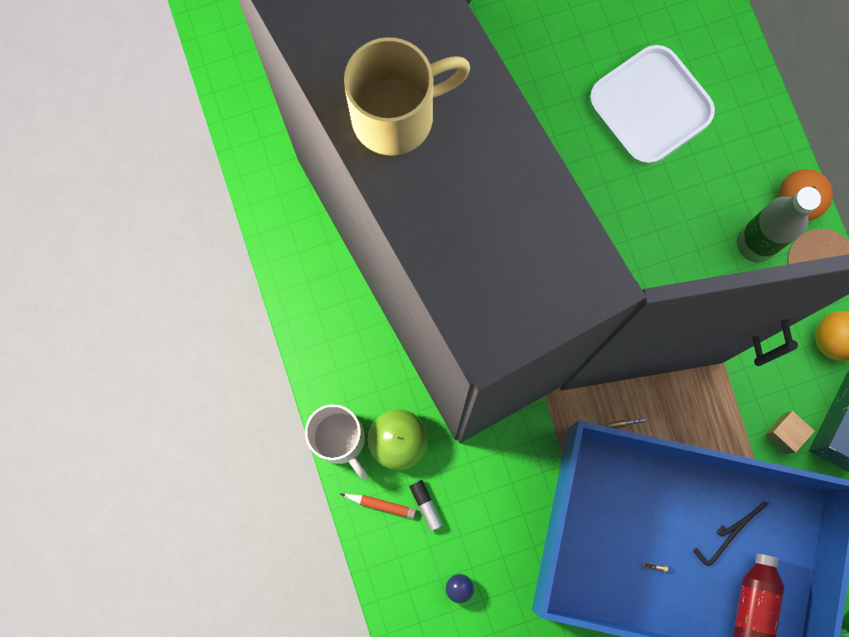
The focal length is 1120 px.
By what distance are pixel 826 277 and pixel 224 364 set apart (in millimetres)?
1632

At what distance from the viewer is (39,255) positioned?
96.74 inches

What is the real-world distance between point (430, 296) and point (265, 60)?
421 mm

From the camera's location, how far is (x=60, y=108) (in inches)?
99.14

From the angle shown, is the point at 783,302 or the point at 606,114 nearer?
the point at 783,302

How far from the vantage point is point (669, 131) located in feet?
5.499

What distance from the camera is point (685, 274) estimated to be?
1.640 m

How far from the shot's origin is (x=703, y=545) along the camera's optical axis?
1567mm

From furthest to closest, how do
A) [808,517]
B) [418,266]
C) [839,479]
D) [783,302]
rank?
1. [808,517]
2. [839,479]
3. [783,302]
4. [418,266]

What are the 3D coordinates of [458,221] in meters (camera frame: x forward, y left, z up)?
(0.980, -0.030, 0.085)

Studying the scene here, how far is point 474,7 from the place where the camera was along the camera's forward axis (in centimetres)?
171.7

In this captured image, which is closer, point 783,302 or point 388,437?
point 783,302

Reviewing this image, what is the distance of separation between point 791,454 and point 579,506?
0.313 m

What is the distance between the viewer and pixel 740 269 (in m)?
1.641

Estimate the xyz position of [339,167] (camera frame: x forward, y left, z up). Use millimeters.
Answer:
(1057, 80, 142)

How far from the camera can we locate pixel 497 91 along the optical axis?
1.002m

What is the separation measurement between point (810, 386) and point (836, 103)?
22.30 inches
